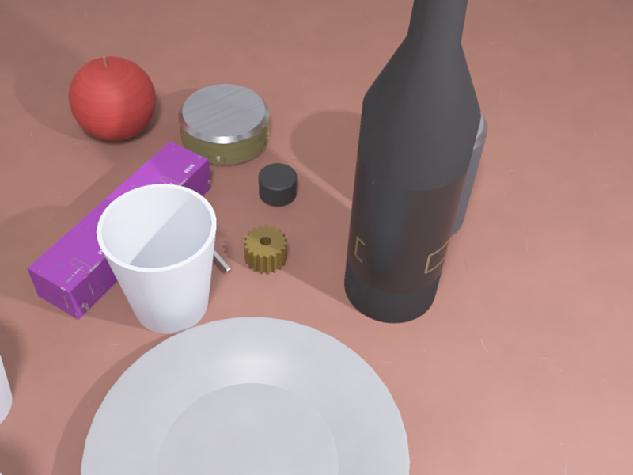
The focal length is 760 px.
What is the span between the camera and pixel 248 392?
1.814ft

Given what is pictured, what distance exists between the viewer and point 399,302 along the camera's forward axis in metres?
0.580

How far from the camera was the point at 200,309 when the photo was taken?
584mm

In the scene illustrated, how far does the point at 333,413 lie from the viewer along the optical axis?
1.775 feet

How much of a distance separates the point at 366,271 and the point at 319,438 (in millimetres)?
126

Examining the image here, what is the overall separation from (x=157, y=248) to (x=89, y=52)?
32.6cm

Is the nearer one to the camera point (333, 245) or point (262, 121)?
point (333, 245)

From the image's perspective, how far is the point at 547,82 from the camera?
81.4cm

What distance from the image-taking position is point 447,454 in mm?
531

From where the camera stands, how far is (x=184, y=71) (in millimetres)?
804

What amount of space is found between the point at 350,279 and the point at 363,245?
0.054 meters

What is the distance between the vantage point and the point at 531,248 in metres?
0.658

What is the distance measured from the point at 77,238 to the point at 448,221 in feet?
0.948

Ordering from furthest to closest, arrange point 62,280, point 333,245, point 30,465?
point 333,245 > point 62,280 > point 30,465

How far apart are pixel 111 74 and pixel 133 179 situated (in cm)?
10.7

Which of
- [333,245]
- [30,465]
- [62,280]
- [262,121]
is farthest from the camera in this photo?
[262,121]

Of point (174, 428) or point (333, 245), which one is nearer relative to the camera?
point (174, 428)

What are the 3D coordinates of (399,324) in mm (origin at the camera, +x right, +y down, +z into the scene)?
(66, 69, 601)

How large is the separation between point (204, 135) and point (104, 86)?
0.321 feet

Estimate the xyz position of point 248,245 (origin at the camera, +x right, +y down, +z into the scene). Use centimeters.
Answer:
(-5.6, 0.7, 62.1)

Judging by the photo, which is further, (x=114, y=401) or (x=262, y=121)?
(x=262, y=121)

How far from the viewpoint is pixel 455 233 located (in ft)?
2.188

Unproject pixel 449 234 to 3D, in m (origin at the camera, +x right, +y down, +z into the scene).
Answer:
(0.095, -0.002, 0.547)
